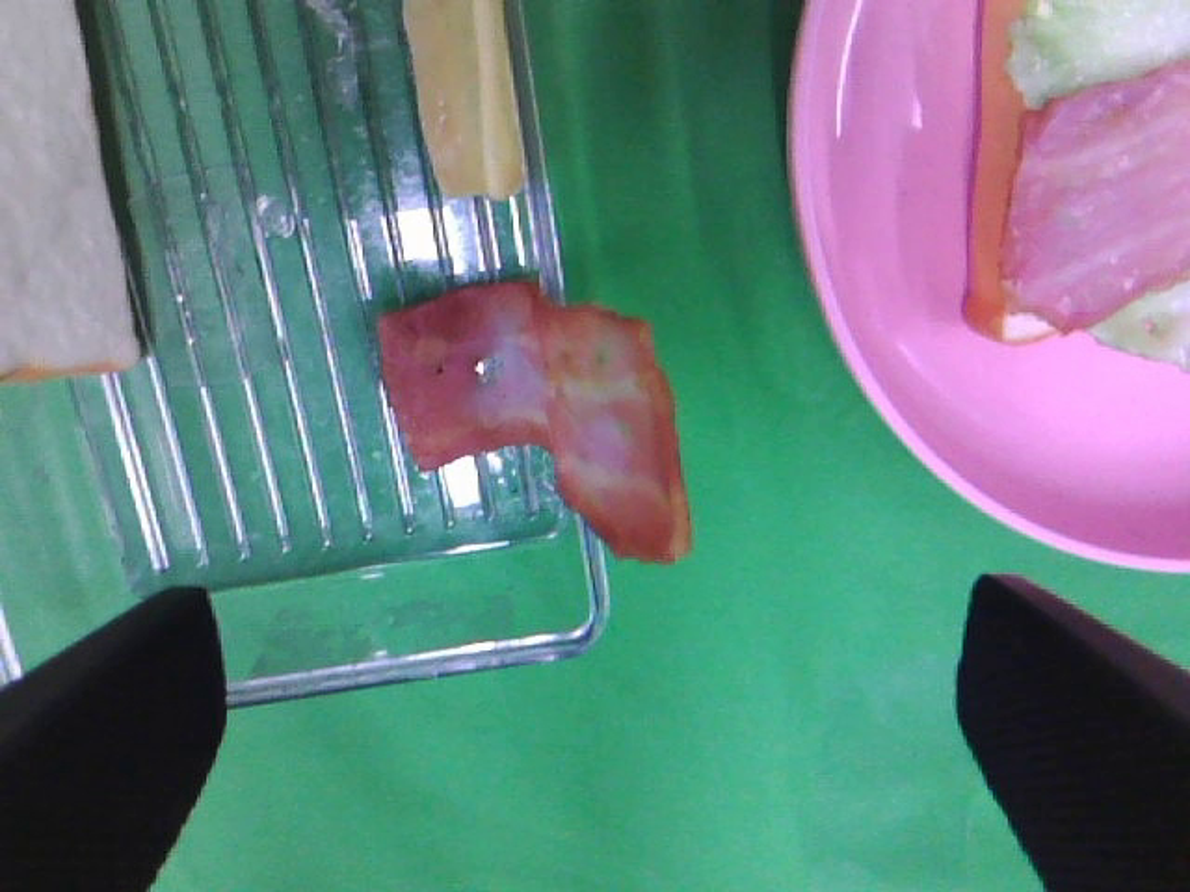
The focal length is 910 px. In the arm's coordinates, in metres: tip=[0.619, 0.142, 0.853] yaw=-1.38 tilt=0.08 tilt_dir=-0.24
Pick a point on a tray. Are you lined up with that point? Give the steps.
Tray: pixel (283, 212)
Going straight down, the gripper lands at: (575, 488)
Offset right in the image ≈ -0.070 m
Offset up in the image ≈ 0.044 m
Image right, in the arm's axes = (cos(yaw), sin(yaw)) = (cos(-1.38), sin(-1.38)) = (0.190, -0.982)
Image up, in the arm's axes = (-sin(yaw), cos(yaw)) = (0.982, 0.190)
Move = offset right · image right + offset up · image up = -0.070 · (0.190, -0.982) + 0.044 · (0.982, 0.190) = (0.030, 0.077) m
Target = tip + move = (0.619, 0.142) + (0.030, 0.077) = (0.649, 0.219) m
Distance to move = √(0.030² + 0.077²) = 0.083 m
Lined up (within 0.02 m)? 0.083 ≥ 0.02, so no
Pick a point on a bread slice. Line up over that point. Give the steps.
Bread slice: pixel (67, 324)
Going straight down, the gripper lands at: (575, 488)
Offset right in the image ≈ -0.108 m
Offset up in the image ≈ 0.023 m
Image right, in the arm's axes = (cos(yaw), sin(yaw)) = (cos(-1.38), sin(-1.38)) = (0.190, -0.982)
Image up, in the arm's axes = (-sin(yaw), cos(yaw)) = (0.982, 0.190)
Move = offset right · image right + offset up · image up = -0.108 · (0.190, -0.982) + 0.023 · (0.982, 0.190) = (0.002, 0.110) m
Target = tip + move = (0.619, 0.142) + (0.002, 0.110) = (0.621, 0.252) m
Distance to move = √(0.002² + 0.110²) = 0.110 m
Lined up to begin with (within 0.02 m)? 0.110 ≥ 0.02, so no
